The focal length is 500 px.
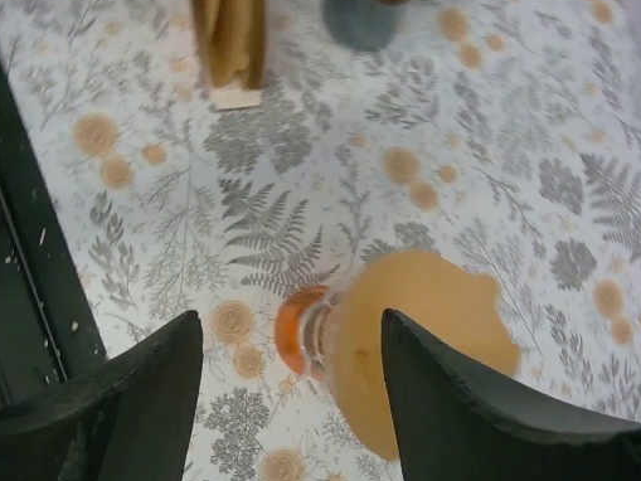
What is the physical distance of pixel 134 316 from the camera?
0.435m

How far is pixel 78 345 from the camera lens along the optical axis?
425 mm

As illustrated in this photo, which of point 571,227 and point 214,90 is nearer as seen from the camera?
point 214,90

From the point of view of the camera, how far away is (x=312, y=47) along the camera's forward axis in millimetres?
521

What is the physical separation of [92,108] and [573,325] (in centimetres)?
55.1

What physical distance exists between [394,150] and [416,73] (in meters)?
0.093

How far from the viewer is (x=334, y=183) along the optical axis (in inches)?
19.90

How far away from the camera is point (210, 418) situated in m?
0.441

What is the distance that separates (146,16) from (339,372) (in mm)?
408

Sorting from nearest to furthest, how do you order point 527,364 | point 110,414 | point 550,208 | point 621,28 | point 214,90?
1. point 110,414
2. point 214,90
3. point 527,364
4. point 550,208
5. point 621,28

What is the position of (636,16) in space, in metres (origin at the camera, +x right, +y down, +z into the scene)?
(0.389, -0.275, 0.633)

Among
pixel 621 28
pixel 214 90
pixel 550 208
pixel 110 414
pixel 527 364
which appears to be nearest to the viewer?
pixel 110 414

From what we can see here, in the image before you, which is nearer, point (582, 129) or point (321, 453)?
point (321, 453)

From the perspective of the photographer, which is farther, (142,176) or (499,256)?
(499,256)

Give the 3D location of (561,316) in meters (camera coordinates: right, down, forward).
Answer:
(0.266, 0.085, 0.556)

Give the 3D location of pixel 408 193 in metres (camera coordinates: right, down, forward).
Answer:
(0.092, -0.049, 0.527)

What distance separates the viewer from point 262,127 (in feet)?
1.620

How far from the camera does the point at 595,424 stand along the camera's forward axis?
6.4cm

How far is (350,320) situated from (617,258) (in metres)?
0.470

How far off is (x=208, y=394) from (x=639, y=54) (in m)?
0.653

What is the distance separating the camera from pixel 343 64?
20.77 inches

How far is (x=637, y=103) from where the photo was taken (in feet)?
2.058

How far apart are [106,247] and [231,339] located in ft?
0.464
